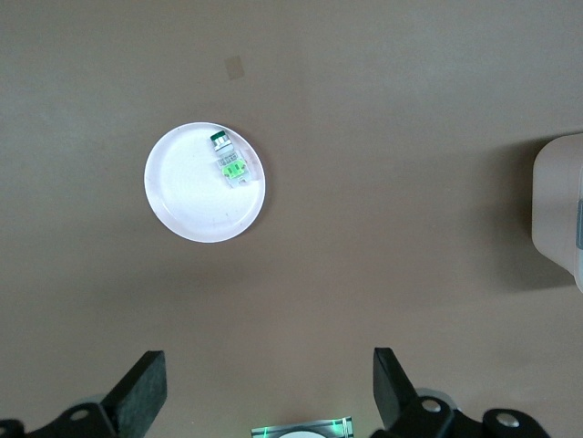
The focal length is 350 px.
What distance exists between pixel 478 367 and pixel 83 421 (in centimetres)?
70.8

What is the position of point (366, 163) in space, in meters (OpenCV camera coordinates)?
(0.113, -0.092, 0.550)

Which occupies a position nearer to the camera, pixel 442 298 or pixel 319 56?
pixel 319 56

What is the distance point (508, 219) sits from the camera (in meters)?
0.57

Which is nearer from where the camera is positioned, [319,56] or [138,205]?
[319,56]

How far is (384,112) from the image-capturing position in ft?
1.74

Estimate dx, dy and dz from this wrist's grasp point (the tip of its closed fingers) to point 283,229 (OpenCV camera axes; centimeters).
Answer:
(-0.7, -5.2, 41.1)

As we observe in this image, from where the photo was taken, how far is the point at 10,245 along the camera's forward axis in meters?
0.58

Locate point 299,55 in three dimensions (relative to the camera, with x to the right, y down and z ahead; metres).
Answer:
(0.007, -0.243, 0.511)

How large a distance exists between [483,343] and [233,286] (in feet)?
1.51

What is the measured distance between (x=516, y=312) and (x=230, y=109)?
1.949ft

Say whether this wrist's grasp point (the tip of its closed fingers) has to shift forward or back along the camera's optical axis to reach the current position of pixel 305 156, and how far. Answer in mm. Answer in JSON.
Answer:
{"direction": "forward", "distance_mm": 382}

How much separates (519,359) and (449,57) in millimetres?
541

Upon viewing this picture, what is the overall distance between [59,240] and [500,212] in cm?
72.5

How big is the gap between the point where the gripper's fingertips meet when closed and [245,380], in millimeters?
540

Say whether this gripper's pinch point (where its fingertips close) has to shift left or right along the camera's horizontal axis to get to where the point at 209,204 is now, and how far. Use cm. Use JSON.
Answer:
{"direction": "left", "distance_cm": 12.5}

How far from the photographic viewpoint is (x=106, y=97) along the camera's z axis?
1.714 ft

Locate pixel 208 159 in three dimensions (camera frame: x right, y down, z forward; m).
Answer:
(-0.133, -0.098, 0.544)

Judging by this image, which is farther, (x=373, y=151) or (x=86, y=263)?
(x=86, y=263)

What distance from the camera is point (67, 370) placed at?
25.13 inches

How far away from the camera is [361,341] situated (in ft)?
2.06

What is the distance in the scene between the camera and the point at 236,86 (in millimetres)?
520

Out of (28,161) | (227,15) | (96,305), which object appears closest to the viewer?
(227,15)

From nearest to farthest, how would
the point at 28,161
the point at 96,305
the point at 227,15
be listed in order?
1. the point at 227,15
2. the point at 28,161
3. the point at 96,305

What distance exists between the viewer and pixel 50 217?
0.57 metres

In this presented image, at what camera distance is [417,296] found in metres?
0.61

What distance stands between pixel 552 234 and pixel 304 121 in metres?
0.40
